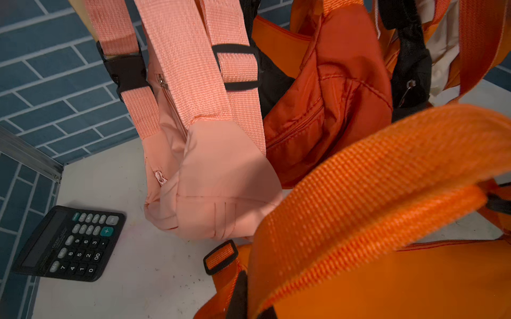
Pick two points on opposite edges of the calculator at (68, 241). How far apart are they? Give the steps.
Physical size ≈ 12.6 cm
Endpoints: (64, 278), (73, 208)
Apparent size = sqrt((73 - 64)^2 + (278 - 208)^2) = 71 px
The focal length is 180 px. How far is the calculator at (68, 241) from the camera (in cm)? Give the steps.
Depth = focal length * physical size / apparent size = 180 * 12.6 / 71 = 31.9 cm
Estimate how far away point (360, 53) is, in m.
0.152
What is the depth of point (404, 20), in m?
0.199
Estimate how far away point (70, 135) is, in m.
0.474
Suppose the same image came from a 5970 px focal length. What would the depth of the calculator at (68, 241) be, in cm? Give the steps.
Depth = focal length * physical size / apparent size = 5970 * 12.6 / 71 = 1059.5 cm
